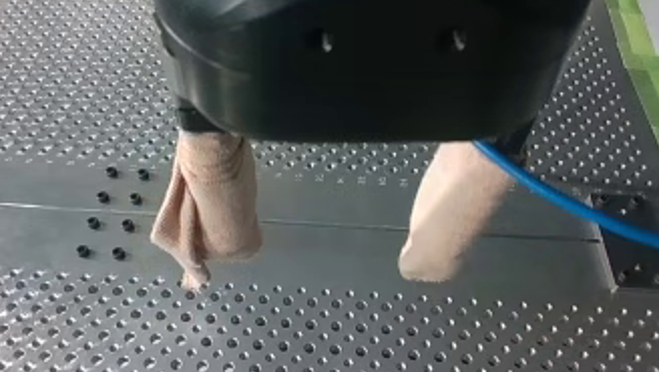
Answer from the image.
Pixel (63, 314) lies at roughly 48 cm from the camera.
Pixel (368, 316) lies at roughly 49 cm from the camera.
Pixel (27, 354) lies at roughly 45 cm from the camera.
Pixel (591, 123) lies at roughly 64 cm from the camera.
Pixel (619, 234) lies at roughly 54 cm from the camera.
